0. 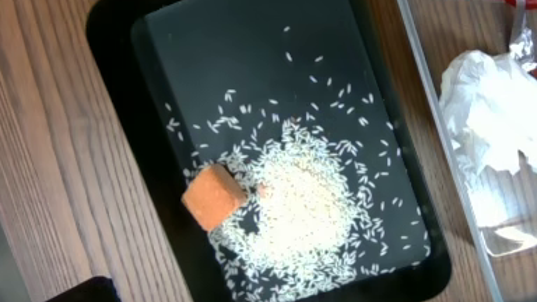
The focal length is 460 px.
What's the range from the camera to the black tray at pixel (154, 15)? approx. 35.3 cm
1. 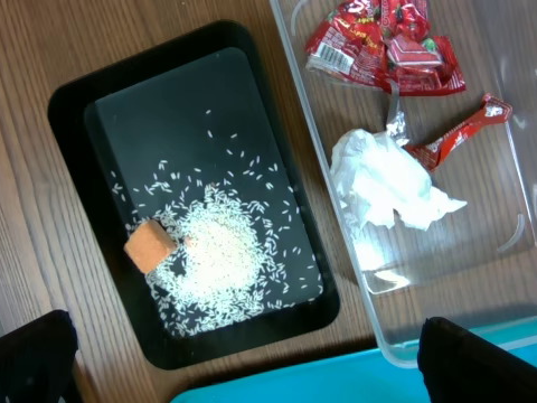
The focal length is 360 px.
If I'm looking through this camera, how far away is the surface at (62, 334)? approx. 8.6 cm
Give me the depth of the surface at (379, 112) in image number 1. approx. 32.7 cm
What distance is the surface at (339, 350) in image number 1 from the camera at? approx. 36.1 cm
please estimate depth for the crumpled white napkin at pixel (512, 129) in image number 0 approx. 25.8 cm
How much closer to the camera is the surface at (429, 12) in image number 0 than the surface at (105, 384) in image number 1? 6.8 cm
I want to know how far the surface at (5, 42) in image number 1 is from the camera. approx. 32.8 cm
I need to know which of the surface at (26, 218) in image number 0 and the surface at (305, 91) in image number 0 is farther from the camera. the surface at (26, 218) in image number 0
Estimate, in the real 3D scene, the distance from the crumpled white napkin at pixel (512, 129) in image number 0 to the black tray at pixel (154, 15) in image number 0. approx. 26.6 cm
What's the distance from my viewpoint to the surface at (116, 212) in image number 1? approx. 34.4 cm
